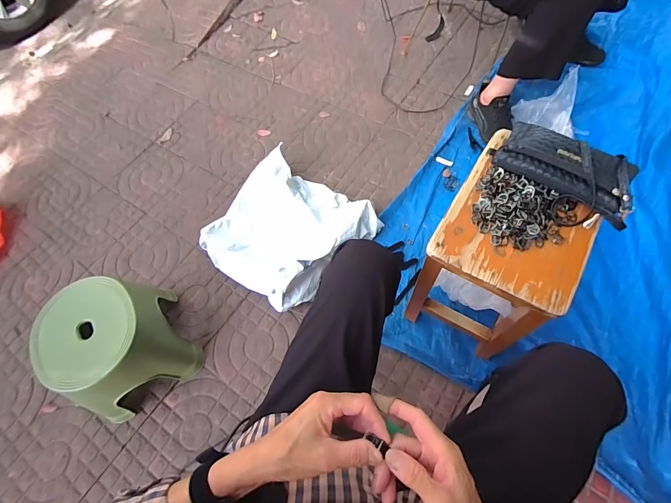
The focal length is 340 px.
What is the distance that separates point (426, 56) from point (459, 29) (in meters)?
0.222

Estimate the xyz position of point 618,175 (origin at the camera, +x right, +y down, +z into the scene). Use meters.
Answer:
(0.455, -0.121, 0.548)

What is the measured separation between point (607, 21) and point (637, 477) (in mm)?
1605

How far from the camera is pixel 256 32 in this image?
5.200 feet

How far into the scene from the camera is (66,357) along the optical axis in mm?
759

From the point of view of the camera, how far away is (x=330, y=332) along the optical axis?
466mm

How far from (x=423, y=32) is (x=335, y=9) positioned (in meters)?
0.450

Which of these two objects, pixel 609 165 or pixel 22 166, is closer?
pixel 609 165

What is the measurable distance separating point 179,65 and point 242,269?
113.1 centimetres

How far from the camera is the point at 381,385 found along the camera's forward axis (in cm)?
86.6

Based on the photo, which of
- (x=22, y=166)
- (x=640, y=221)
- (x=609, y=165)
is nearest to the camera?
(x=609, y=165)

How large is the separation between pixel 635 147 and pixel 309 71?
1.210 meters

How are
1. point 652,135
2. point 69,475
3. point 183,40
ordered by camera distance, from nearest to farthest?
point 69,475, point 652,135, point 183,40

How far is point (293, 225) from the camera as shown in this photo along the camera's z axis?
102.3cm

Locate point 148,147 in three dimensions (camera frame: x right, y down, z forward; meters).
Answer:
(-0.742, -0.413, 1.352)

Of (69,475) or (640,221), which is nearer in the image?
(69,475)

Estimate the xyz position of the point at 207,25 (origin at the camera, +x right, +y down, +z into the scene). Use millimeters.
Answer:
(-607, -1070, 1617)

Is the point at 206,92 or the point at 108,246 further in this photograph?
the point at 206,92

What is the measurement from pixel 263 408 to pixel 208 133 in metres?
1.190

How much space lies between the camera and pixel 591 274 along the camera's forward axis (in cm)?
94.0

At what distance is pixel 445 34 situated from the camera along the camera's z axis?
56.92 inches

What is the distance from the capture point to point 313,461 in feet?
0.997

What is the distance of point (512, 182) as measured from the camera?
611mm
